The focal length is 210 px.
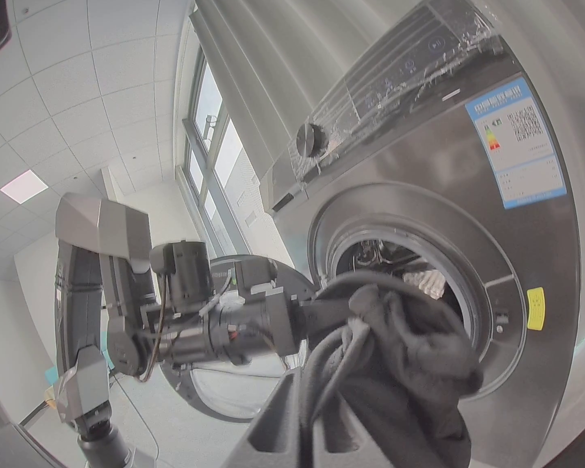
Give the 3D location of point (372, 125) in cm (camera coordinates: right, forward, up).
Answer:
(9.8, 24.3, 13.9)

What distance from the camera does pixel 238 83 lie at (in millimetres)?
1124

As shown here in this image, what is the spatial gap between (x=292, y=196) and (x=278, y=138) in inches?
28.02

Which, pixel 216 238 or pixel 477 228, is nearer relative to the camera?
pixel 477 228

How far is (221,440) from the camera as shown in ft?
2.06

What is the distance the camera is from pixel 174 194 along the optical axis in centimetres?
373.2

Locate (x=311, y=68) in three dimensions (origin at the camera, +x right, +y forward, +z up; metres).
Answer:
(0.068, 0.753, 0.682)

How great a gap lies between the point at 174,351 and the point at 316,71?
0.98 m

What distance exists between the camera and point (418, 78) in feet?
0.56

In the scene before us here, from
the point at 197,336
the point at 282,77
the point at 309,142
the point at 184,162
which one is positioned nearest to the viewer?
the point at 197,336

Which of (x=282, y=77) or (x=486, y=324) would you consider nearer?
(x=486, y=324)

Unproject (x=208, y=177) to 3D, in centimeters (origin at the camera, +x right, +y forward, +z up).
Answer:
(-114.3, 279.0, 78.2)

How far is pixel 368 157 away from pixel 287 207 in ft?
0.85

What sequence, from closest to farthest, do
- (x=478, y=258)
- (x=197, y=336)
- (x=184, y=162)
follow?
(x=197, y=336) → (x=478, y=258) → (x=184, y=162)

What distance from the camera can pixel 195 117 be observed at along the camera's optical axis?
261.2 centimetres

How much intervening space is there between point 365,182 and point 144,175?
13.687 ft

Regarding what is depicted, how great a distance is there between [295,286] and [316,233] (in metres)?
0.14

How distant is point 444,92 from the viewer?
0.532 feet

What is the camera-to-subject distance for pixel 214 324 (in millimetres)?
171

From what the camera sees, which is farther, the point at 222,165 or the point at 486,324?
the point at 222,165

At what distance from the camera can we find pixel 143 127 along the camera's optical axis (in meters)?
2.39

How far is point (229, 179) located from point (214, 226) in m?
1.43

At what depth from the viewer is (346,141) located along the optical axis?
0.28m
